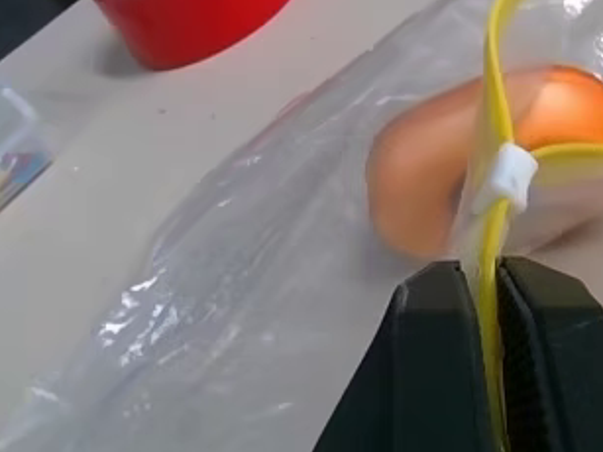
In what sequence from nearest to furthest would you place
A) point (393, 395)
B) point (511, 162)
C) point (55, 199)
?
point (393, 395) < point (511, 162) < point (55, 199)

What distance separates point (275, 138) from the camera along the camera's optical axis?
0.300 metres

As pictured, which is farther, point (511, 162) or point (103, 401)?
point (103, 401)

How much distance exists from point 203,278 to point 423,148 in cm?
9.5

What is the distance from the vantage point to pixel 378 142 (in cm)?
20.5

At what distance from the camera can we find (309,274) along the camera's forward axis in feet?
0.785

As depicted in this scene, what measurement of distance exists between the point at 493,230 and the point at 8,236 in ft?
1.070

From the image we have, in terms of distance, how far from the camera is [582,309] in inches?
3.00

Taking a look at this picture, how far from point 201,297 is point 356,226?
0.053 m

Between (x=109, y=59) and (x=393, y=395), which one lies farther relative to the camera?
(x=109, y=59)

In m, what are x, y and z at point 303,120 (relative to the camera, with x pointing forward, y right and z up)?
(0.296, 0.001, 0.039)

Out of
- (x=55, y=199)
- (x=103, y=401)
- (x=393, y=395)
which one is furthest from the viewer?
(x=55, y=199)

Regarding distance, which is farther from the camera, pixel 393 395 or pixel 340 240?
pixel 340 240

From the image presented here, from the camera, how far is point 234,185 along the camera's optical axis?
0.287m

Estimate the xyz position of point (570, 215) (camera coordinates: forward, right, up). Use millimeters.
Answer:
(196, 70, 2)

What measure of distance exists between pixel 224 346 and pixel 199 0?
0.769 feet

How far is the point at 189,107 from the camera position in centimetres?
39.5

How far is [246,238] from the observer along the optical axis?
0.261 meters

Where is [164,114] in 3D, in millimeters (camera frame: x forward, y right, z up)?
(401, -67, 55)

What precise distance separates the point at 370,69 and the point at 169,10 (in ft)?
0.520

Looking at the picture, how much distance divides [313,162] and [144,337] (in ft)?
0.265

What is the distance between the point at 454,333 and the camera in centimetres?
7.5

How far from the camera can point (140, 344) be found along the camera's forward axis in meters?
0.248
